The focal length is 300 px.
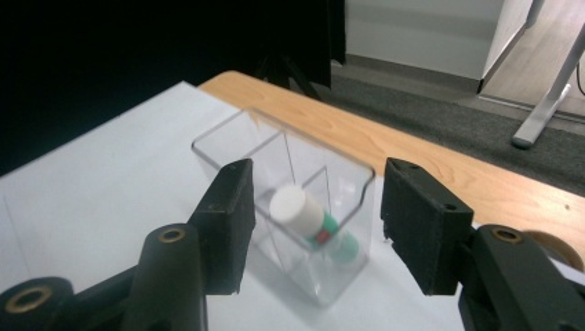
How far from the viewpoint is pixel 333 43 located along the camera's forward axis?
1848mm

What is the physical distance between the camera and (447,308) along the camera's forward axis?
8.22 inches

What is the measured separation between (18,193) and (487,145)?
1.39 meters

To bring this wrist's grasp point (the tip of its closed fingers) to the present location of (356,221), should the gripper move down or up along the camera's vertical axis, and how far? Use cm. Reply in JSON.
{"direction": "down", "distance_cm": 2.7}

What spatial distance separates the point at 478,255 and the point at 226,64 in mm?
1257

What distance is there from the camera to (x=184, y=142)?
1.326 feet

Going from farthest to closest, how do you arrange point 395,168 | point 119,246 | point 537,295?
1. point 119,246
2. point 395,168
3. point 537,295

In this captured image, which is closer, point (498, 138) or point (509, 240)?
point (509, 240)

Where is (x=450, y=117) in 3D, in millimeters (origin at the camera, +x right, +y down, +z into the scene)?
(715, -213, 1347)

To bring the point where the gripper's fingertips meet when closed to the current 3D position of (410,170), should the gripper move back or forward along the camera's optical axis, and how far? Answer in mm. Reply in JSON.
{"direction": "back", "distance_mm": 21}

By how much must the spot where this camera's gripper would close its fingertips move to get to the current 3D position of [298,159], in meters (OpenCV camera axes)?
(-0.004, -0.011, 0.119)

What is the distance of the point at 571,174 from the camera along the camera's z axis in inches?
40.31

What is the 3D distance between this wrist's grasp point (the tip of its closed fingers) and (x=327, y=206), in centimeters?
12.1

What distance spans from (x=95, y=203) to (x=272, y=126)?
249mm

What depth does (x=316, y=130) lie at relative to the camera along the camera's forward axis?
415 millimetres

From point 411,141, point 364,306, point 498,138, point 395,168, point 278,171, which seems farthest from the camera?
point 498,138

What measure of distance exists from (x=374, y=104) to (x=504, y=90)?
0.59 metres

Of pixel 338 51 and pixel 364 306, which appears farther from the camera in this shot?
pixel 338 51

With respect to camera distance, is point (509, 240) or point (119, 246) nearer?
point (509, 240)

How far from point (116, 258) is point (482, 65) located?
158.0 centimetres

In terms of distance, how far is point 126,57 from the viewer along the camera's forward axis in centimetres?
88.9

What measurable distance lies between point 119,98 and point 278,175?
855mm

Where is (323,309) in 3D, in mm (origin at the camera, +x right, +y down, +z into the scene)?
(23, 107, 221)

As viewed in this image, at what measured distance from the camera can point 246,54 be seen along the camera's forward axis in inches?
50.17

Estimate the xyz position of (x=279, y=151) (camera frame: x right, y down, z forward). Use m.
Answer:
(-0.010, -0.011, 0.241)

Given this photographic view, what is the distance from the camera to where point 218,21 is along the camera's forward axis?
1.10m

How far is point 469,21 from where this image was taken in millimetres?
1290
